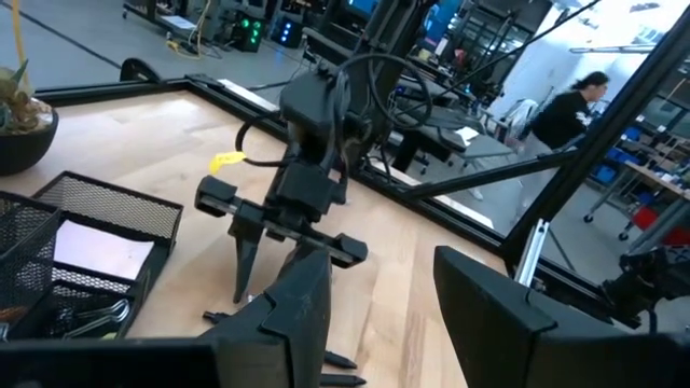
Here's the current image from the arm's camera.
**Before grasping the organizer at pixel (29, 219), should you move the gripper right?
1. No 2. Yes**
1

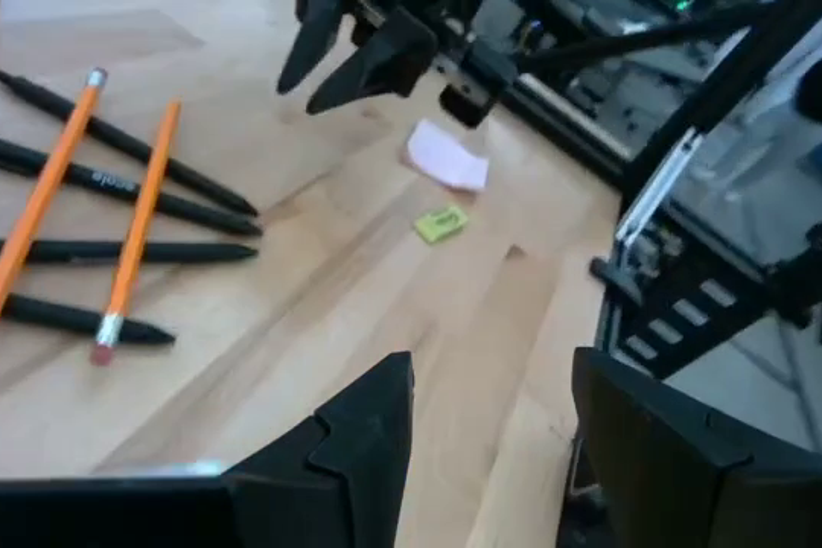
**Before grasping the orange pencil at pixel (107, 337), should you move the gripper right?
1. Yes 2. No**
2

